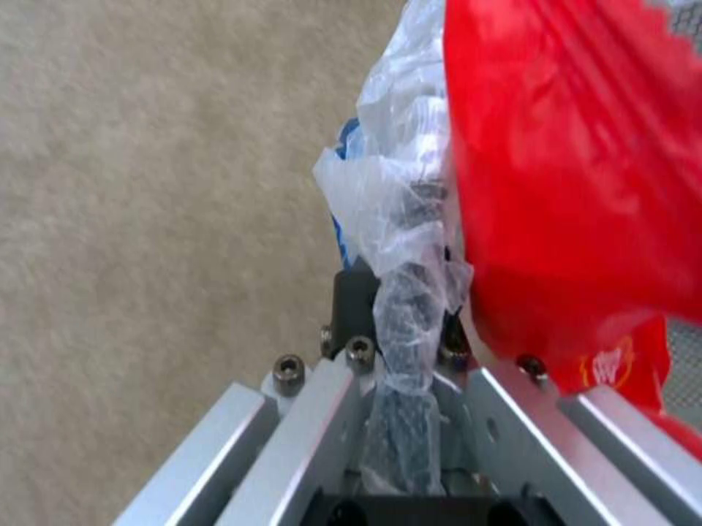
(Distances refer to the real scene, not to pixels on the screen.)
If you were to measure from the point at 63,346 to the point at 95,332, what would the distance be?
0.03 metres

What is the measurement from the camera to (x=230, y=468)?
0.07 meters

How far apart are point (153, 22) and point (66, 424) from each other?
1.299 ft

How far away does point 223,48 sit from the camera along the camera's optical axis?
49.5 cm

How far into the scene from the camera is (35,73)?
0.44 metres

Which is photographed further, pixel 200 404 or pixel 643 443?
pixel 200 404

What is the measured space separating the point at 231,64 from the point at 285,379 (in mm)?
479

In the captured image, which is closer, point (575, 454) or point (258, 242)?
point (575, 454)

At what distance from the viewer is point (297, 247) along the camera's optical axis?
16.86 inches

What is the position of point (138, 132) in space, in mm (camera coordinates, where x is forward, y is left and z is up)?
(436, 263, 123)

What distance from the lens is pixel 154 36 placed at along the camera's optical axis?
48.2 centimetres

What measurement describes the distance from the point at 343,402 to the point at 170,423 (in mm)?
336

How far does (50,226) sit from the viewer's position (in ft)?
1.27

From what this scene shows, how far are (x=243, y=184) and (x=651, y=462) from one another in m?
0.43

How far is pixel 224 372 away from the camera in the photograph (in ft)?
1.23

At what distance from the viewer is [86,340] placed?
0.36 meters

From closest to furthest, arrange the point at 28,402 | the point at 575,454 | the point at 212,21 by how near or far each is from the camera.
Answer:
the point at 575,454
the point at 28,402
the point at 212,21

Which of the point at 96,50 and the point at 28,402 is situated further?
the point at 96,50

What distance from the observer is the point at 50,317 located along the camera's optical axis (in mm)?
360

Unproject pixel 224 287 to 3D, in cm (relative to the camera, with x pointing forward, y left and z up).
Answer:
(40.0, 14.2, -1.9)

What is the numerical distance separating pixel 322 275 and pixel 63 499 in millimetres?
292

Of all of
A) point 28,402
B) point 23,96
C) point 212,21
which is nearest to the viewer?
point 28,402

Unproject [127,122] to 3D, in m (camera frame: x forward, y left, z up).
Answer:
(0.438, 0.278, 0.133)
